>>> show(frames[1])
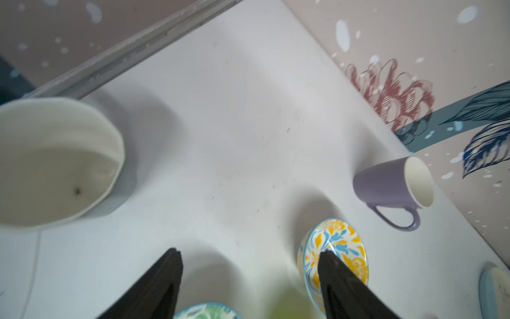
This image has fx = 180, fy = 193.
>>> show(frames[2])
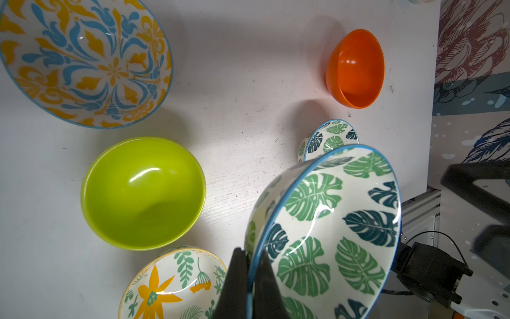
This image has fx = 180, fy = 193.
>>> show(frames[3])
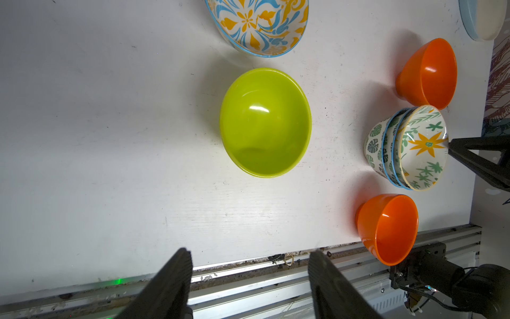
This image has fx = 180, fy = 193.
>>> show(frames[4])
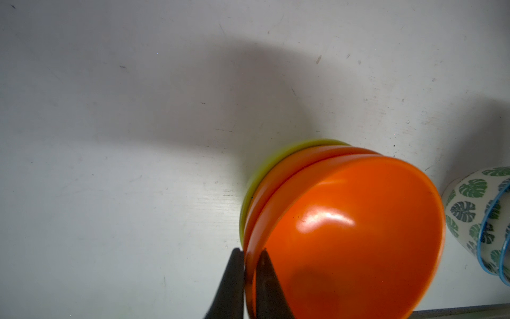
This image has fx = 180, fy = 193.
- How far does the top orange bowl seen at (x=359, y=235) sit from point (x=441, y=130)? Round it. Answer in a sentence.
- The 3D distance between point (x=441, y=130) and the top orange bowl seen at (x=359, y=235) comes to 18 centimetres.
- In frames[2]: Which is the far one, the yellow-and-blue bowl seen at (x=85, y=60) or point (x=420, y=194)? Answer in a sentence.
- For the yellow-and-blue bowl seen at (x=85, y=60) versus point (x=420, y=194), the deeper object is point (x=420, y=194).
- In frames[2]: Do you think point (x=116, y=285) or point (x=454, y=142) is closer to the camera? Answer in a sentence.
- From the camera's viewpoint, the closer of point (x=116, y=285) and point (x=454, y=142) is point (x=116, y=285).
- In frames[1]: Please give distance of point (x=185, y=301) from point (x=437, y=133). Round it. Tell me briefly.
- The estimated distance from point (x=437, y=133) to point (x=185, y=301) is 63 centimetres.
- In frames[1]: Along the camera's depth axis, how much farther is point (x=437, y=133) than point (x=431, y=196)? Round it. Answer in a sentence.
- With point (x=431, y=196) set to zero depth, point (x=437, y=133) sits at 15 centimetres.
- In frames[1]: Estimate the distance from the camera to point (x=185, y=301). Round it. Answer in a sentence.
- The estimated depth of point (x=185, y=301) from the camera is 22 centimetres.
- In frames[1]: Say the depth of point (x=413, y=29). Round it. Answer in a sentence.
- From where the picture was taken, point (x=413, y=29) is about 34 centimetres away.
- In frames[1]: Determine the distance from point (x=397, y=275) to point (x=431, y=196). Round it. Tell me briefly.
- From point (x=397, y=275) to point (x=431, y=196) it is 18 centimetres.
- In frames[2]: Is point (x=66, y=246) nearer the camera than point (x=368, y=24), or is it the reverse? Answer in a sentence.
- Between point (x=66, y=246) and point (x=368, y=24), the one closer to the camera is point (x=66, y=246).
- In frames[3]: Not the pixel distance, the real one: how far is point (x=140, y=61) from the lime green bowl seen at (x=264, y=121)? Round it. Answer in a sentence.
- Point (x=140, y=61) and the lime green bowl seen at (x=264, y=121) are 16 centimetres apart.
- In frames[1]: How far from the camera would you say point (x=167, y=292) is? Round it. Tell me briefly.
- From the lens, point (x=167, y=292) is about 8 centimetres away.
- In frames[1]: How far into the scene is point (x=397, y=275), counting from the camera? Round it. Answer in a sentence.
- From where the picture was taken, point (x=397, y=275) is about 36 centimetres away.
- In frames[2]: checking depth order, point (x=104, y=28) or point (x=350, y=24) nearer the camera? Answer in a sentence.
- Between point (x=104, y=28) and point (x=350, y=24), the one that comes first in depth is point (x=104, y=28).
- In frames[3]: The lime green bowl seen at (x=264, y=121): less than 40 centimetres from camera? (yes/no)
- yes
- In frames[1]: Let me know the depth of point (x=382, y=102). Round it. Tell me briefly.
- The scene depth at point (x=382, y=102) is 46 centimetres.
